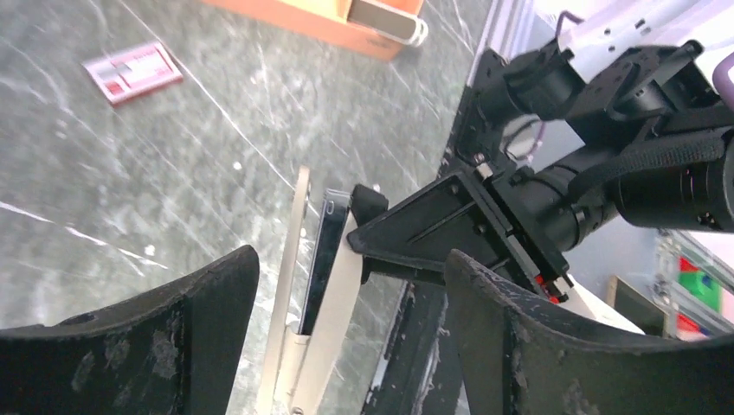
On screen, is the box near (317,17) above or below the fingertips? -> Above
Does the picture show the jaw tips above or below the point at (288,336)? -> Above
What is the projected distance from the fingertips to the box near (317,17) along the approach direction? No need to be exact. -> 34 cm
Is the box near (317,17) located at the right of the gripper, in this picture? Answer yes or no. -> No
